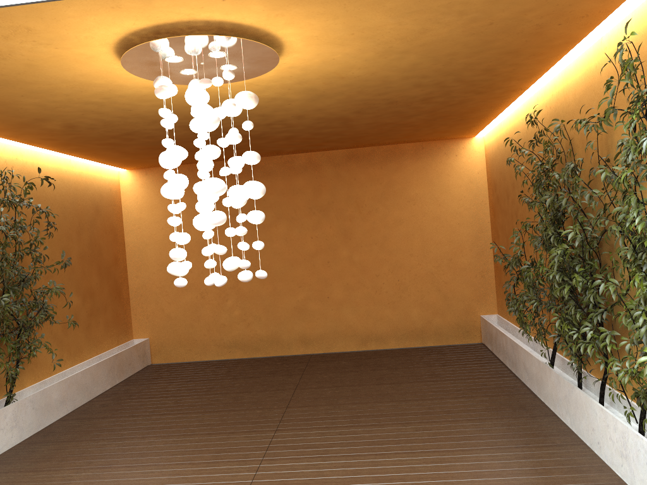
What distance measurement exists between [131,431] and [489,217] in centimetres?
552

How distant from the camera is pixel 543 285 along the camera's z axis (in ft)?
16.3

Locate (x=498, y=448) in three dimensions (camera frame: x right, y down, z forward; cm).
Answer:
(134, 158, 430)

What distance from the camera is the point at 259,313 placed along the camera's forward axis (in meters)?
8.46

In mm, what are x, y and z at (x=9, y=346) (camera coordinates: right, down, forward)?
(-3045, 1007, 5428)

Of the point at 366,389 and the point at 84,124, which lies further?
the point at 366,389

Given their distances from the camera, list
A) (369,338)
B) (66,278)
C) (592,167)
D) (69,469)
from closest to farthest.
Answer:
(592,167), (69,469), (66,278), (369,338)

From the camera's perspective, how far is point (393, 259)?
27.1 feet

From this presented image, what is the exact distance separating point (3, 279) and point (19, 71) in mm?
2456

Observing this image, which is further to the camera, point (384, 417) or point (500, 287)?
point (500, 287)

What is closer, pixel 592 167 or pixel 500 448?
pixel 592 167

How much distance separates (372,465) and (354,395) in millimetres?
1835

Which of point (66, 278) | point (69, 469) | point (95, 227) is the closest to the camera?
point (69, 469)

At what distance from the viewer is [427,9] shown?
3.23m

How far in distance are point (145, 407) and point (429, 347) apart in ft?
13.1

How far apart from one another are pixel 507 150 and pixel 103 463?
5494mm

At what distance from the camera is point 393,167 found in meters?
8.25

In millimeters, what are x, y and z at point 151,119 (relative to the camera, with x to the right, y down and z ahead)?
(-1645, -1184, 5372)

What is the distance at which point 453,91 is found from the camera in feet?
17.3

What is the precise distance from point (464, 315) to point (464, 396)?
267 centimetres

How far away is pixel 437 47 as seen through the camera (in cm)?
392

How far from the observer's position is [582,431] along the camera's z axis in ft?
14.1

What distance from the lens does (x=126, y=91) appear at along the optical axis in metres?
4.37
